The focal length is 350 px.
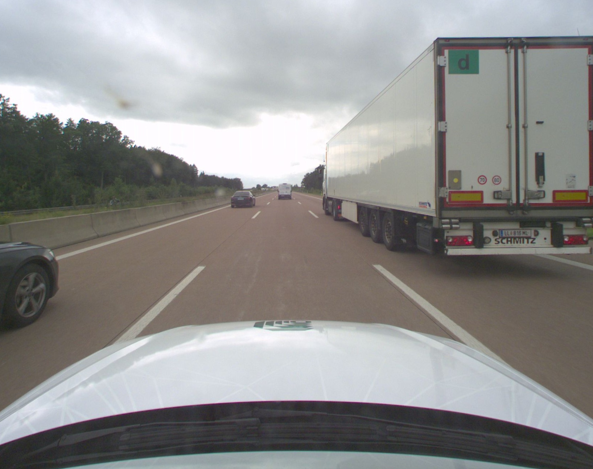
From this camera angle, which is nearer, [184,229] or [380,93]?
[380,93]

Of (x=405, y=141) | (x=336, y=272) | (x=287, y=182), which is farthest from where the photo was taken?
(x=287, y=182)

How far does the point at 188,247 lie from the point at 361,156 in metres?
5.78

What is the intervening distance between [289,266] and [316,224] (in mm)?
8419

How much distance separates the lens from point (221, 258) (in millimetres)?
7938

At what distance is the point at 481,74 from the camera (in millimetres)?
4617

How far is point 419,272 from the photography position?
21.4 ft

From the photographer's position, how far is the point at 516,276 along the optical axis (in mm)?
6315

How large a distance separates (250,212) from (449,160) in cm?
1907

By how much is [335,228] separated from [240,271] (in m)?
7.45

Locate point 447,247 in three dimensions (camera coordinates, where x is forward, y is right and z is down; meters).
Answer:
(5.63, 2.31, 0.18)

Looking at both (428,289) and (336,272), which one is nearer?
(428,289)

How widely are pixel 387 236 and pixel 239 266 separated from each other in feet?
13.2

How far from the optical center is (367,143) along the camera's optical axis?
998 cm

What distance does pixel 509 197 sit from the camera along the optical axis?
4.77 metres

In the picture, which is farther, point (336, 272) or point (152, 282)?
point (336, 272)

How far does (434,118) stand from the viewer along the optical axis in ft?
18.4

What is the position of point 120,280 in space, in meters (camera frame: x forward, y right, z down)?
(6.06, -3.03, 0.78)

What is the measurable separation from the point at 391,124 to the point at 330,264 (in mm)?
3410

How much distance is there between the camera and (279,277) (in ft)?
20.6

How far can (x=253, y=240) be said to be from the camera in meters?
10.6

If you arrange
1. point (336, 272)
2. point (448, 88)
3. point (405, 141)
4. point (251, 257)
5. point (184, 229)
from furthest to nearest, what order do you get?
point (184, 229) → point (251, 257) → point (405, 141) → point (336, 272) → point (448, 88)

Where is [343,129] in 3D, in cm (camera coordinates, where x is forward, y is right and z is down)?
(1349, 185, -404)
